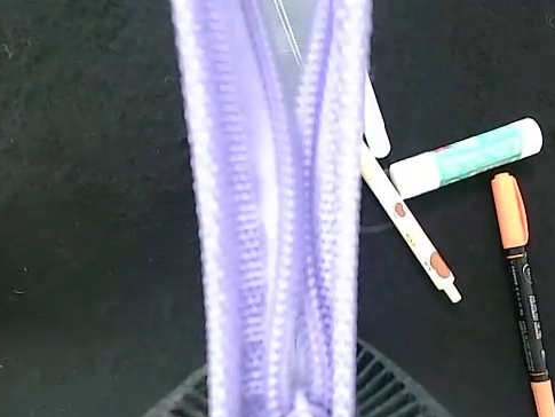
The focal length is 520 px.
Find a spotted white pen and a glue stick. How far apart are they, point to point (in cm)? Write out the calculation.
Spotted white pen: pixel (412, 235), depth ≈ 27.4 cm
Glue stick: pixel (466, 157), depth ≈ 26.8 cm
Difference in the image plane ≈ 4.8 cm
Depth difference = 27.4 - 26.8 = 0.6 cm
Distance = sqrt(difference in the image plane^2 + depth difference^2) = sqrt(4.8^2 + 0.6^2) = 4.8 cm
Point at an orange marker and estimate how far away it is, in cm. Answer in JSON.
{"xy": [525, 298], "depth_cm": 28.1}
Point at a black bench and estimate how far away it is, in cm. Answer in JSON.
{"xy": [87, 172], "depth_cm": 26.2}
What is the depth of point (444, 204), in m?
0.281
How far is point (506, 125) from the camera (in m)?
0.284
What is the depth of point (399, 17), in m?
0.280
